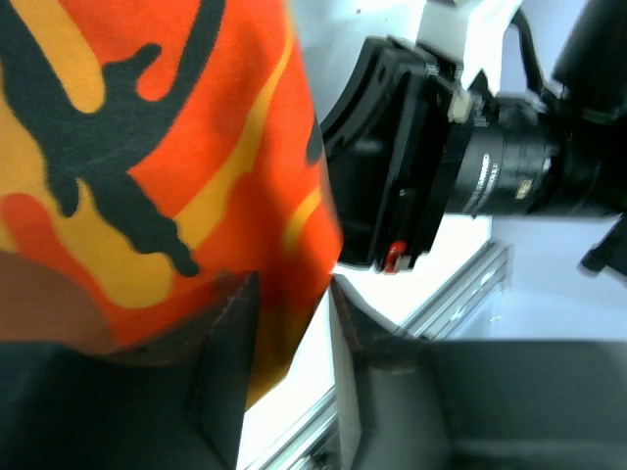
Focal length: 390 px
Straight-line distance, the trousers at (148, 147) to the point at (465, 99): four inches.
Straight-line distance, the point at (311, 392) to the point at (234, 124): eleven inches.
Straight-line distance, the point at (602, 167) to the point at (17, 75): nine inches.
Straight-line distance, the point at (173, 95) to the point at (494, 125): five inches.
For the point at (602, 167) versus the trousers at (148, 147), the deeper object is the point at (602, 167).
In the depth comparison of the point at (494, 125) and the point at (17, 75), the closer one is the point at (17, 75).
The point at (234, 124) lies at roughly six inches from the camera.
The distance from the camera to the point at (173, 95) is five inches.
